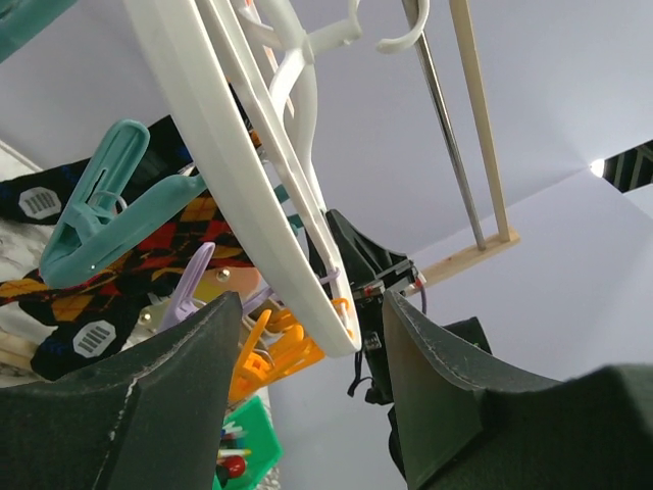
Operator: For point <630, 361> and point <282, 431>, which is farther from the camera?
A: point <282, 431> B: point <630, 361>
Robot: A
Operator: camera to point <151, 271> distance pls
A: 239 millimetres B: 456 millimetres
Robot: B
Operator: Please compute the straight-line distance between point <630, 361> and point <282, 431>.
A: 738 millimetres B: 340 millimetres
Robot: A
